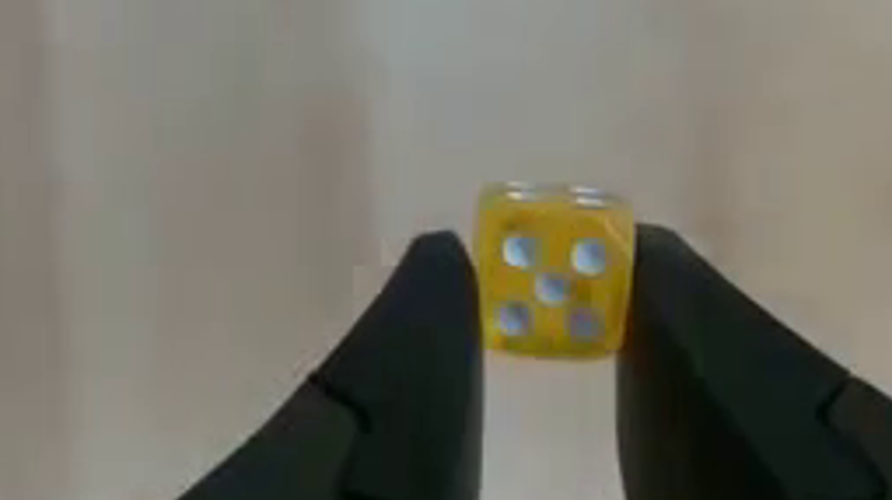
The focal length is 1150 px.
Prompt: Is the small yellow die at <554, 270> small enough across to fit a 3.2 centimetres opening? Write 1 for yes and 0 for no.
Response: 1

